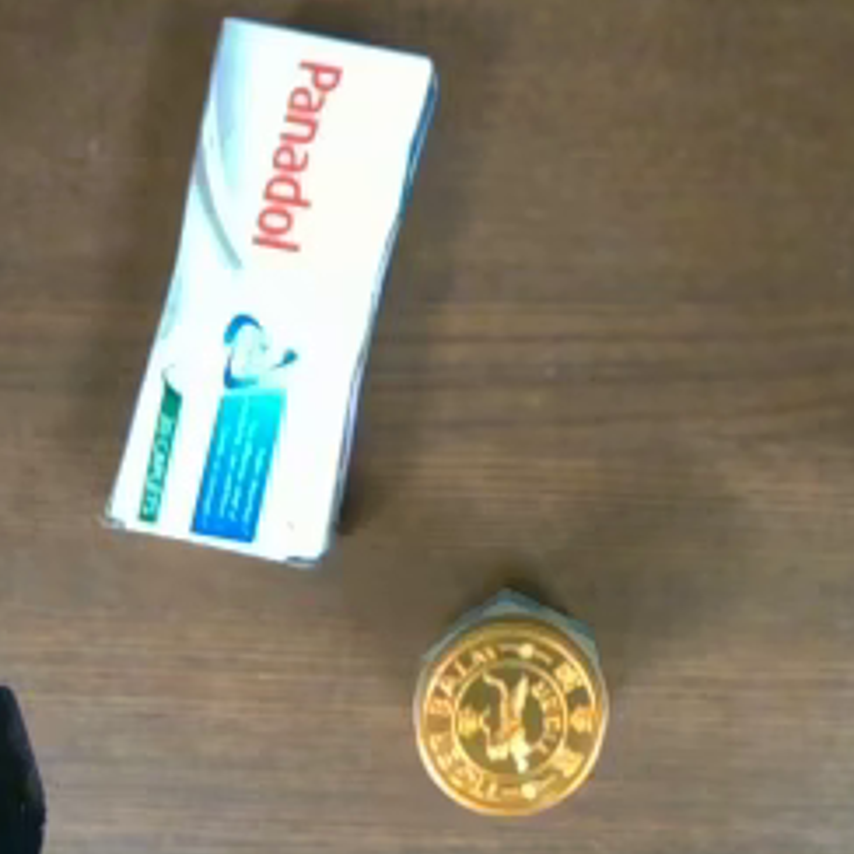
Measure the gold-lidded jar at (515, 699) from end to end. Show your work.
Actual size ~ 4.3 cm
Edges: (463, 804), (558, 613)
Size in pixels = sqrt((558 - 463)**2 + (804 - 613)**2) = 213 px
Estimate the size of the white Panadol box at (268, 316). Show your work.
Actual size ~ 12.0 cm
Edges: (214, 545), (334, 41)
Size in pixels = sqrt((334 - 214)**2 + (545 - 41)**2) = 518 px
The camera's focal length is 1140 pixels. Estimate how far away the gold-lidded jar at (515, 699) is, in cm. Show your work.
Depth = focal length * actual size / size in pixels = 1140 * 4.3 / 213 = 23.0 cm
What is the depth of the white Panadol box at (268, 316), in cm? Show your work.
Depth = focal length * actual size / size in pixels = 1140 * 12.0 / 518 = 26.4 cm
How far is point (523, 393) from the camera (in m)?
0.292
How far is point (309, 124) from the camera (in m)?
0.266
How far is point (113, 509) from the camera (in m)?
0.255
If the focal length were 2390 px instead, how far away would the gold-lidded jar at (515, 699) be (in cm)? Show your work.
Depth = focal length * actual size / size in pixels = 2390 * 4.3 / 213 = 48.2 cm
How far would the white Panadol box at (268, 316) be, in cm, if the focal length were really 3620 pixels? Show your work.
Depth = focal length * actual size / size in pixels = 3620 * 12.0 / 518 = 83.9 cm
